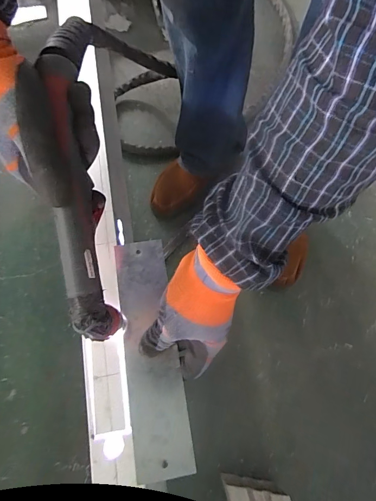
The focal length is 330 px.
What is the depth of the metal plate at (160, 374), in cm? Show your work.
Edge pixels: (134, 242), (168, 481)
Actual size ≈ 26.3 cm
Size in the image = sqrt((168 - 134)^2 + (481 - 242)^2) = 241 px
Distance from the camera = focal length * actual size / size in the image = 330 * 26.3 / 241 = 36.0 cm
